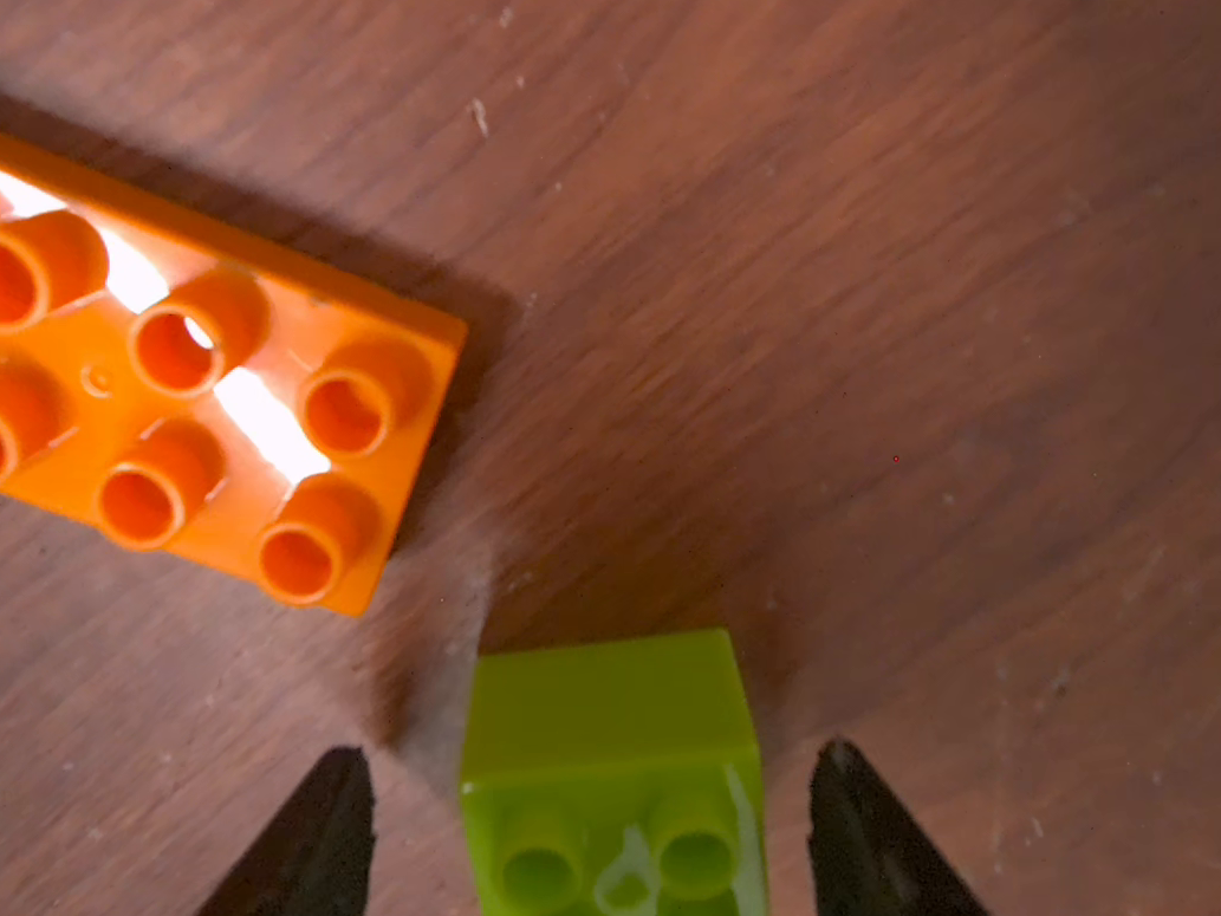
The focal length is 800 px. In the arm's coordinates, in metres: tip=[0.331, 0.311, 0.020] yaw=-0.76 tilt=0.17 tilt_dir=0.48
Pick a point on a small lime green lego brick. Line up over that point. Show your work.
Small lime green lego brick: at (612, 827)
Going straight down, the gripper lands at: (601, 795)
Gap right in the picture: about 0.001 m
Gap up in the picture: about 0.005 m, ignoring height (the point only appears below the landing spot because of the viewpoint)
Picture right, in the arm's axes = (cos(yaw), sin(yaw)) = (cos(-0.76), sin(-0.76)) = (0.725, -0.689)
Picture up, in the arm's axes = (-sin(yaw), cos(yaw)) = (0.689, 0.725)
Move = gap right * picture right + gap up * picture up = 0.001 * (0.725, -0.689) + 0.005 * (0.689, 0.725) = (0.004, 0.003) m
New position = tip + move = (0.331, 0.311) + (0.004, 0.003) = (0.335, 0.314) m
Distance to move = sqrt(0.004^2 + 0.003^2) = 0.005 m
Lined up before moving (within 0.02 m)? 0.005 < 0.02, so yes
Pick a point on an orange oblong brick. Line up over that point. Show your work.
Orange oblong brick: at (89, 345)
Going straight down, the gripper lands at: (601, 795)
Gap right in the picture: about -0.052 m
Gap up in the picture: about 0.052 m
Picture right, in the arm's axes = (cos(yaw), sin(yaw)) = (cos(-0.76), sin(-0.76)) = (0.725, -0.689)
Picture up, in the arm's axes = (-sin(yaw), cos(yaw)) = (0.689, 0.725)
Move = gap right * picture right + gap up * picture up = -0.052 * (0.725, -0.689) + 0.052 * (0.689, 0.725) = (-0.002, 0.074) m
New position = tip + move = (0.331, 0.311) + (-0.002, 0.074) = (0.329, 0.385) m
Distance to move = sqrt((-0.002)^2 + 0.074^2) = 0.074 m
Lined up before moving (within 0.02 m)? 0.074 >= 0.02, so no
